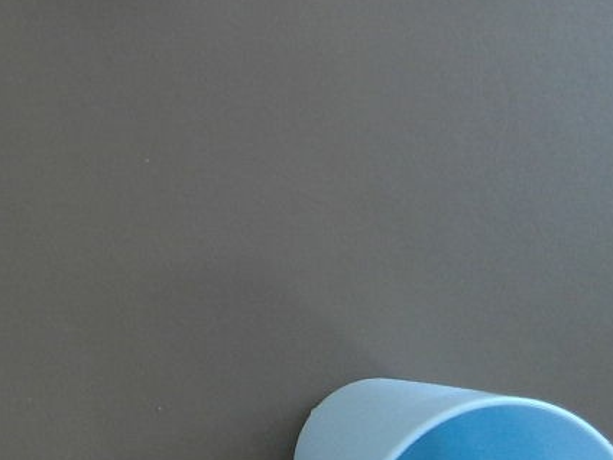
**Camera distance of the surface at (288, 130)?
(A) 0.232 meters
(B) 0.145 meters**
(A) 0.232 meters

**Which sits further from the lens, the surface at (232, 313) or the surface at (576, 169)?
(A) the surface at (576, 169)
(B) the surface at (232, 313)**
(A) the surface at (576, 169)

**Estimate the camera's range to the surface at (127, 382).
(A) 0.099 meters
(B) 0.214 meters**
(B) 0.214 meters

